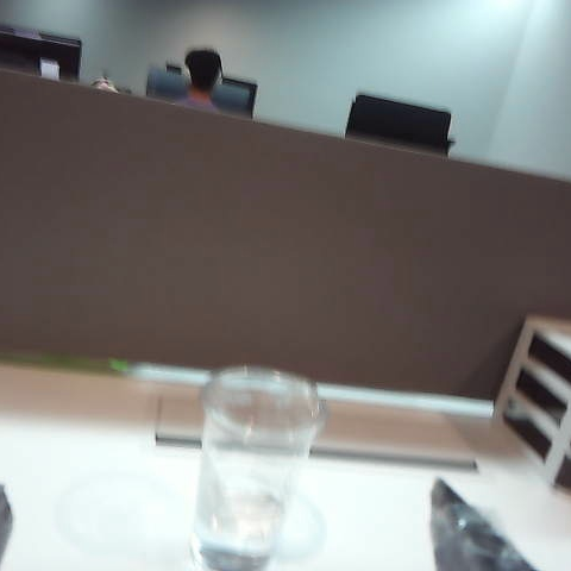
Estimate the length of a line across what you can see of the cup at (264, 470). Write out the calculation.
True size ~ 7.4 cm
Endpoints: (200, 466), (301, 473)
Size in pixels = sqrt((301 - 200)**2 + (473 - 466)**2) = 101 px
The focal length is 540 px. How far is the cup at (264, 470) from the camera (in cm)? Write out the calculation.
Distance = focal length * true size / size in pixels = 540 * 7.4 / 101 = 39.6 cm
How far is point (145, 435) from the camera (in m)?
0.568
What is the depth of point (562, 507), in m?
0.587
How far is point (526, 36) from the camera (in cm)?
423.4
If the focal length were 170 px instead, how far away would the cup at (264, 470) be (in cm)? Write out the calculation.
Distance = focal length * true size / size in pixels = 170 * 7.4 / 101 = 12.5 cm
